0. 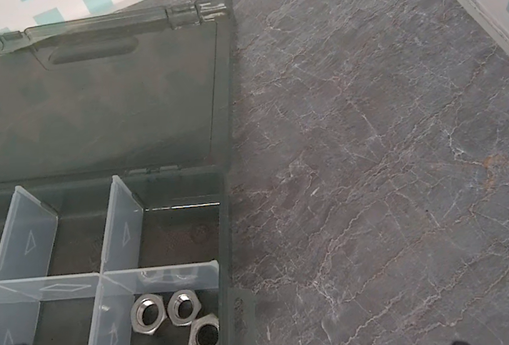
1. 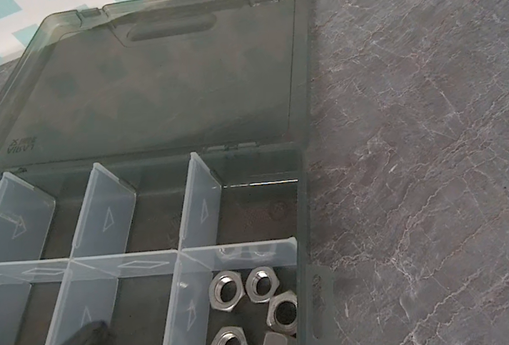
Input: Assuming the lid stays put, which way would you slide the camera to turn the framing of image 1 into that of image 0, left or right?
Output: right
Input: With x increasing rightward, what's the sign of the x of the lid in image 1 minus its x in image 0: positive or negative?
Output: positive
